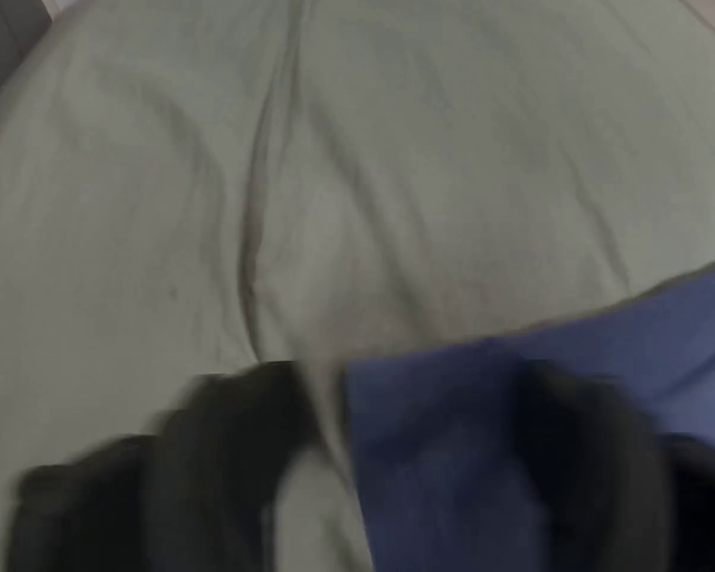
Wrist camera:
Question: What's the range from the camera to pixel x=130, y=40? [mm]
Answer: 211mm

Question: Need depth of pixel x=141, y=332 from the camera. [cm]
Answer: 11.9cm

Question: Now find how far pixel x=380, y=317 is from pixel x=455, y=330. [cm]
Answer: 2.5cm

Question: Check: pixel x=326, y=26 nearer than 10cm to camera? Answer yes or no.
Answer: No

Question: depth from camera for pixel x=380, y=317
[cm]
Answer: 11.2cm

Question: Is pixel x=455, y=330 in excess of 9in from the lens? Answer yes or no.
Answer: No

